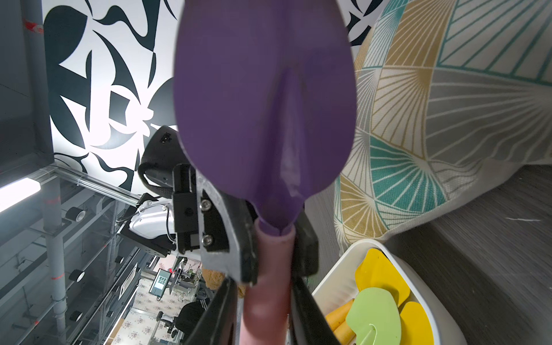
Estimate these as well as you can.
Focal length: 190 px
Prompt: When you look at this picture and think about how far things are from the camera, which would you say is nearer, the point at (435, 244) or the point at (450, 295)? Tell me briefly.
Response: That's the point at (450, 295).

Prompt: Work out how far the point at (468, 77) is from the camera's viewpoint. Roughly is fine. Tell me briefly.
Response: About 14 centimetres.

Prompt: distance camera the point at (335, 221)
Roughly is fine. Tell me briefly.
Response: Roughly 32 centimetres from the viewpoint.

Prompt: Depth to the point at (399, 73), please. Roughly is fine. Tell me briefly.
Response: Roughly 19 centimetres.

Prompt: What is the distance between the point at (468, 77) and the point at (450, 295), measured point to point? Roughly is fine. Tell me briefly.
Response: Straight line: 24 centimetres.

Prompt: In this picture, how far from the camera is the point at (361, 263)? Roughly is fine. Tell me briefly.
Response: Roughly 31 centimetres.

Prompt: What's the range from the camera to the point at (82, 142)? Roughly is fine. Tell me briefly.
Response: Somewhere near 66 centimetres.

